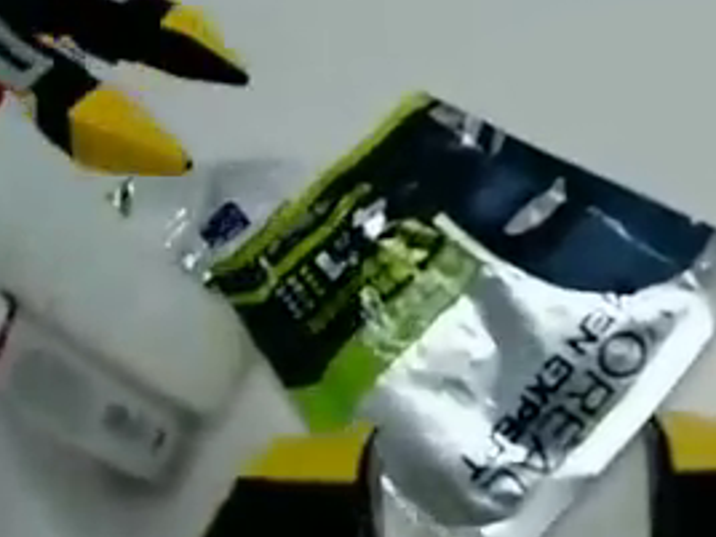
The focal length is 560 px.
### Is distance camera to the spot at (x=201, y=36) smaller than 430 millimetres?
yes

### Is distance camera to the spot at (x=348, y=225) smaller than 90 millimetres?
no

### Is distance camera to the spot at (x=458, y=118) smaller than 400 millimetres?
yes

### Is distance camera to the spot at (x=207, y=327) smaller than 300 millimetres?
yes

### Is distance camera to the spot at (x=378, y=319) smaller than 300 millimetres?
yes

